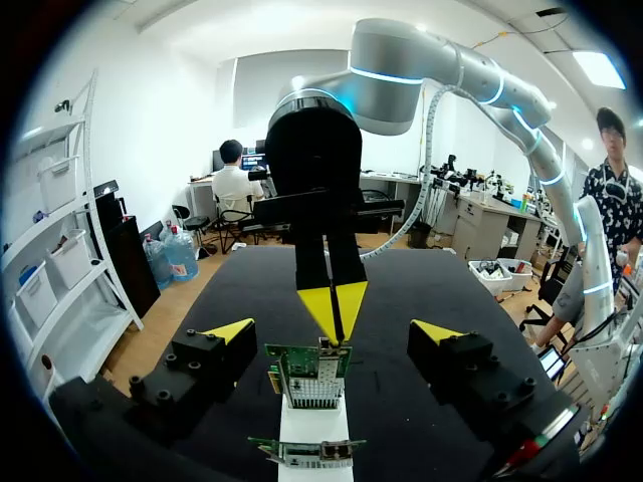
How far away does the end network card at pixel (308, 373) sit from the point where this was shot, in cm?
15.6 cm.

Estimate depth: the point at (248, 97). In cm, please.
229.4 cm.

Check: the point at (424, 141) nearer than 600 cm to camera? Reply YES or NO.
YES.

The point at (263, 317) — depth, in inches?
14.1 in.

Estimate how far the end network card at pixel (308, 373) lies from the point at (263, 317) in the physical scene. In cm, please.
22.9 cm.

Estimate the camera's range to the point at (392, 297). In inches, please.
16.6 in.

